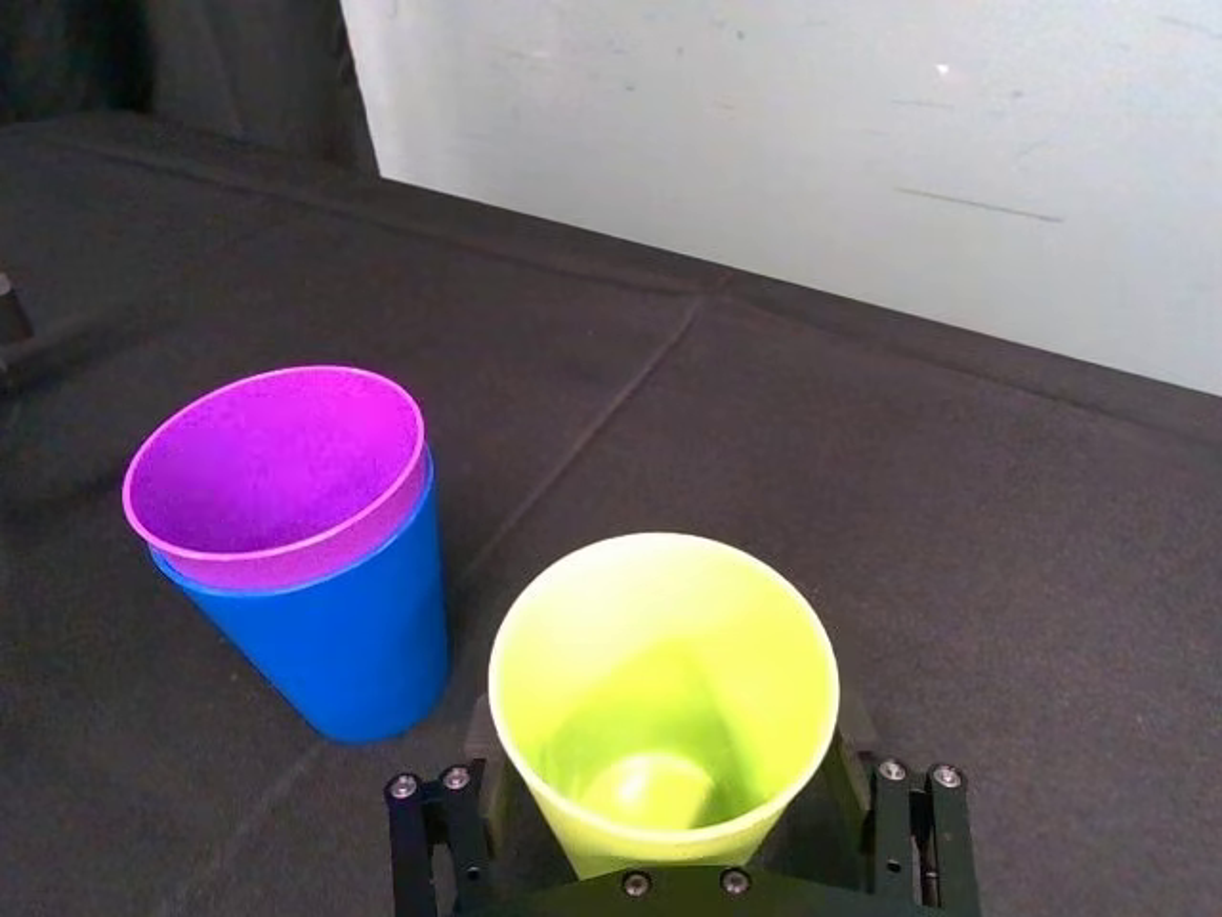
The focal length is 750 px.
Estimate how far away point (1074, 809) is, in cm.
19.9
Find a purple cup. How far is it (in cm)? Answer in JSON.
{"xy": [281, 476], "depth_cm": 19.8}
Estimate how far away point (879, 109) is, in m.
0.57
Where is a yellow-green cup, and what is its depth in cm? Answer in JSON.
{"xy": [663, 686], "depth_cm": 18.8}
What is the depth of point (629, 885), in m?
0.12
